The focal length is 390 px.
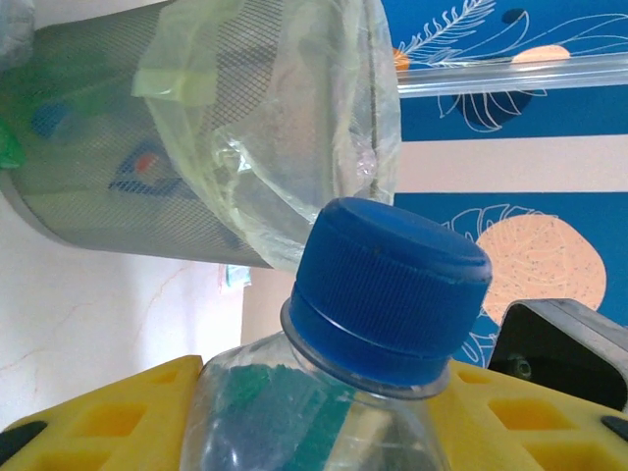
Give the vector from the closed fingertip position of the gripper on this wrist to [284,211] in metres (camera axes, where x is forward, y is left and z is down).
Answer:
(0.119, 0.018, -0.048)

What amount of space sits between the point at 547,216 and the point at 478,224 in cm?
12.5

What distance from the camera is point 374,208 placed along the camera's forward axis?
77 mm

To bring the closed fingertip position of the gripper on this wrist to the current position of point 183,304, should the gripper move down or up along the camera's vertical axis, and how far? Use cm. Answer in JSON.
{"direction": "down", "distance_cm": 6.7}

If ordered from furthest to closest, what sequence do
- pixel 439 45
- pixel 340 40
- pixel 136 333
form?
pixel 439 45
pixel 136 333
pixel 340 40

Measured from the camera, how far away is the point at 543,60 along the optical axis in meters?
0.729

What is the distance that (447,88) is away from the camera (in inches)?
31.29

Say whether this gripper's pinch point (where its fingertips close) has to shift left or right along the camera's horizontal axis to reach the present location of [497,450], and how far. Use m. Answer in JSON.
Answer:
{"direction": "right", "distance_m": 0.027}

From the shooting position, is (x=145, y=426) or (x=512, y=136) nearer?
(x=145, y=426)

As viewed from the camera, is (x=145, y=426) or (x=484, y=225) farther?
(x=484, y=225)

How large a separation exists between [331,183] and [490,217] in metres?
0.652

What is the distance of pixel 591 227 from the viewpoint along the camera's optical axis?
71.2cm

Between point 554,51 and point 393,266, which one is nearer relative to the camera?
point 393,266

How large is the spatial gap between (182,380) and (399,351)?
45 millimetres

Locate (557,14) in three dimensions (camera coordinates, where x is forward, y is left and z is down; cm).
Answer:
(61.3, -39.0, -35.4)

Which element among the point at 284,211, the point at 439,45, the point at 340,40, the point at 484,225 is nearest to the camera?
the point at 340,40

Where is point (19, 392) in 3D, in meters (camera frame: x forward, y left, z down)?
(0.322, 0.249, 0.133)

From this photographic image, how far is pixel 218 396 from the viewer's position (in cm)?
7.1

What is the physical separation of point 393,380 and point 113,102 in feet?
0.892

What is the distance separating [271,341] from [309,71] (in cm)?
14.1

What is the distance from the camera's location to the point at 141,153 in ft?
0.853

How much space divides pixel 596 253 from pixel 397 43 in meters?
0.534

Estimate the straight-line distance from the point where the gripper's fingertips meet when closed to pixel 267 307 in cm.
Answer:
75.1

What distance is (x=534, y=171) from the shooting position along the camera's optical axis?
74.5cm

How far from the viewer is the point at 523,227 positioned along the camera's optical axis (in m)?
0.740

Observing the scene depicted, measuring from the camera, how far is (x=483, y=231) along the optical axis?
75.7 cm

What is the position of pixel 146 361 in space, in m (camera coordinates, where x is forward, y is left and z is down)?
(0.484, 0.212, 0.160)
